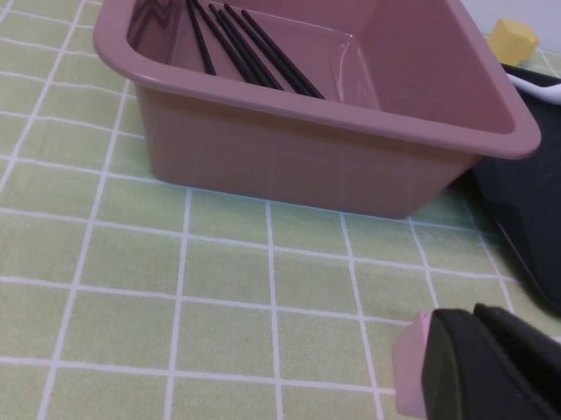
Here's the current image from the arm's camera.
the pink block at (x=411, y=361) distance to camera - 24 cm
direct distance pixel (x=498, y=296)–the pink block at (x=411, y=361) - 10 cm
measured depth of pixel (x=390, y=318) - 28 cm
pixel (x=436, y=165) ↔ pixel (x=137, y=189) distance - 16 cm
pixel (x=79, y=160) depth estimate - 30 cm
